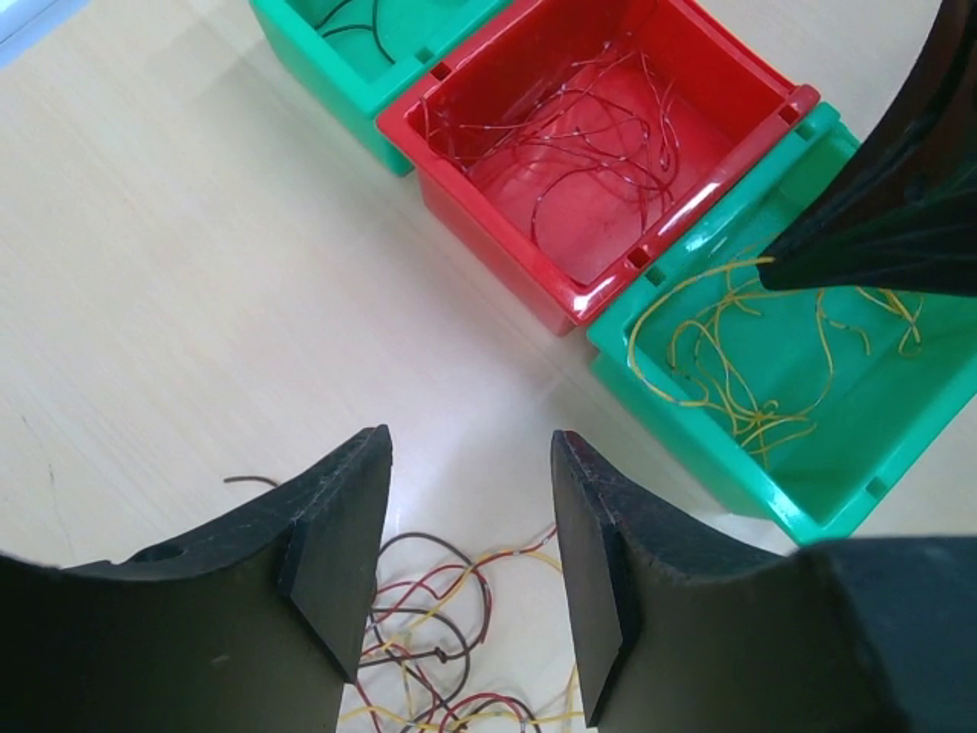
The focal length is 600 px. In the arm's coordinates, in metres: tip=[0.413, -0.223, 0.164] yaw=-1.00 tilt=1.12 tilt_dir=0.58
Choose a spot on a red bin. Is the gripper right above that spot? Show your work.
Red bin: pixel (585, 125)
Where the gripper would land: (486, 475)
Offset right in the picture ≈ 0.053 m
Offset up in the picture ≈ 0.184 m
Picture right, in the arm's axes = (cos(yaw), sin(yaw)) = (cos(-1.00), sin(-1.00)) = (0.540, -0.841)
Picture up, in the arm's axes = (-sin(yaw), cos(yaw)) = (0.841, 0.540)
Move = offset right × picture right + offset up × picture up = 0.053 × (0.540, -0.841) + 0.184 × (0.841, 0.540) = (0.183, 0.055) m
Target = tip + move = (0.413, -0.223) + (0.183, 0.055) = (0.596, -0.168) m
Length of the move = √(0.183² + 0.055²) = 0.191 m
Lined up (within 0.02 m)? 0.191 ≥ 0.02, so no
